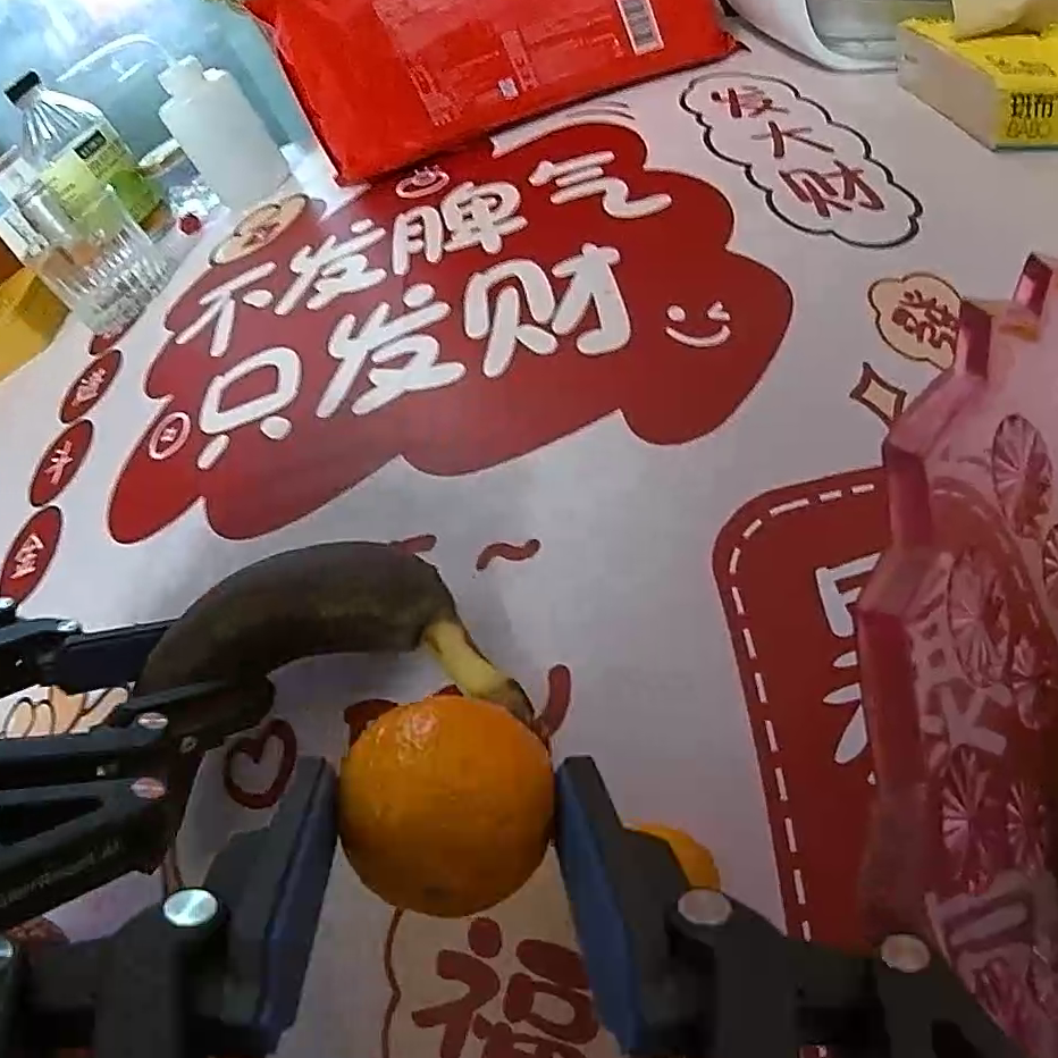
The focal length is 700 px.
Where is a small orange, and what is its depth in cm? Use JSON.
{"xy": [444, 783], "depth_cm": 10.5}
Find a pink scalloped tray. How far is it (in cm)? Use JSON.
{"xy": [1018, 409], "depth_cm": 11.8}
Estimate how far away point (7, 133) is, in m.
0.46
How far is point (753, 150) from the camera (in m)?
0.28
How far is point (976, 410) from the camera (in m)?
0.11
